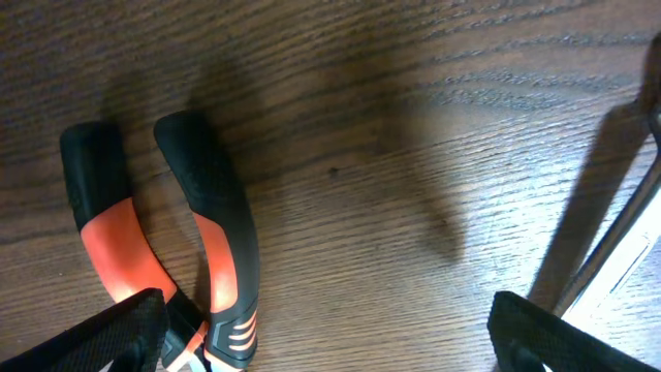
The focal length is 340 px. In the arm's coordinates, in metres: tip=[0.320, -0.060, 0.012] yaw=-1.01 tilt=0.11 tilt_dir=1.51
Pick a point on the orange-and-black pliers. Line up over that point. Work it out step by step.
Orange-and-black pliers: pixel (124, 247)
Where the gripper would land: (333, 263)
Offset right in the picture ≈ -0.066 m
Offset up in the picture ≈ 0.010 m
Picture right, in the arm's axes = (cos(yaw), sin(yaw)) = (cos(-1.01), sin(-1.01)) = (0.532, -0.847)
Picture up, in the arm's axes = (-sin(yaw), cos(yaw)) = (0.847, 0.532)
Move = offset right * picture right + offset up * picture up = -0.066 * (0.532, -0.847) + 0.010 * (0.847, 0.532) = (-0.027, 0.061) m
Target = tip + move = (0.320, -0.060) + (-0.027, 0.061) = (0.293, 0.001) m
Length of the move = sqrt((-0.027)^2 + 0.061^2) = 0.067 m
Lined up already (within 0.02 m)? 0.067 >= 0.02, so no
